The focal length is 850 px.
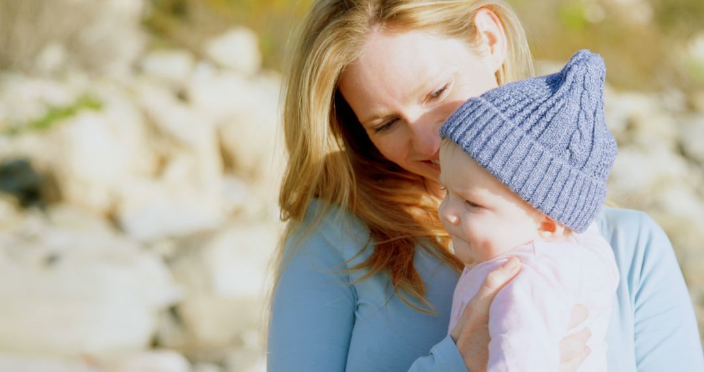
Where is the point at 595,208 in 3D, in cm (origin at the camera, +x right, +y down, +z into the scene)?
(59, 5, 206)

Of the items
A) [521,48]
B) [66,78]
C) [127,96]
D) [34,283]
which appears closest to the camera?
[521,48]

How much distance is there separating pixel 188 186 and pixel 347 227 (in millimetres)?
6243

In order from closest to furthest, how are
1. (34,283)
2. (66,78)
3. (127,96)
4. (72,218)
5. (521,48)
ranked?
(521,48), (34,283), (72,218), (127,96), (66,78)

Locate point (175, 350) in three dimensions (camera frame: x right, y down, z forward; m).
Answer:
(-1.27, 1.18, 6.14)

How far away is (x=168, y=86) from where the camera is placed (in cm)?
1116

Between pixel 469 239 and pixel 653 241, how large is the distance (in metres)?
0.68

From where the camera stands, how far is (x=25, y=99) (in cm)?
1006

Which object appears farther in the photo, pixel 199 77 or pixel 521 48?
pixel 199 77

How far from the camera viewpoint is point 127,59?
12484 mm

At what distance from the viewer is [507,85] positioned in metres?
2.11

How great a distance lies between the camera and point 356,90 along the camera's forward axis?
2.47m

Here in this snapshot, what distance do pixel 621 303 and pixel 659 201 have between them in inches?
288

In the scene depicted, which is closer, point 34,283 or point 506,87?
point 506,87

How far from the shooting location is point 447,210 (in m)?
2.10

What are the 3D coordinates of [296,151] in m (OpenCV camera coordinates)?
(-0.17, -0.11, 2.63)

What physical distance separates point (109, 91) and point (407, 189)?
788cm

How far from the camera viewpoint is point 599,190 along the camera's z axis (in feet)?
6.73

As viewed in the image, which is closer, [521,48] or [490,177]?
[490,177]

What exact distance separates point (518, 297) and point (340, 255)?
704mm

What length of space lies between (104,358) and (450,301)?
4.01 metres

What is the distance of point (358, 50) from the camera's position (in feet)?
7.98

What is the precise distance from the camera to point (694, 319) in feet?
7.93
